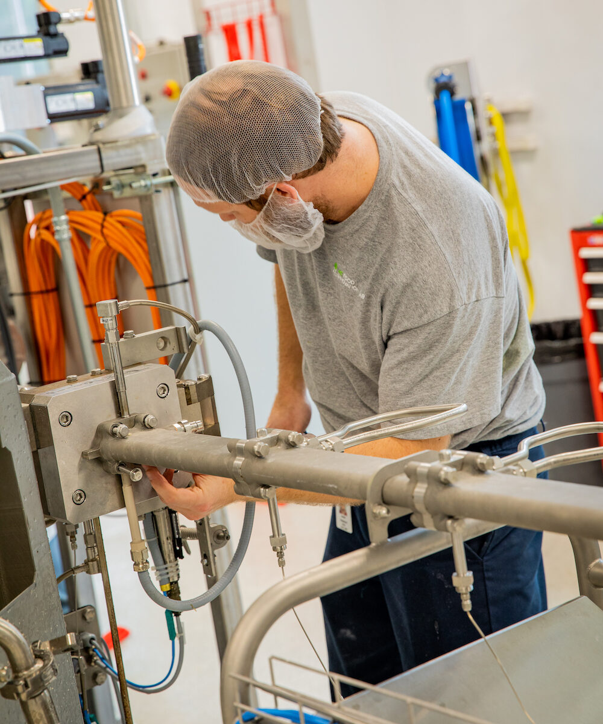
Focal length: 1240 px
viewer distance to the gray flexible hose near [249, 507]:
157cm
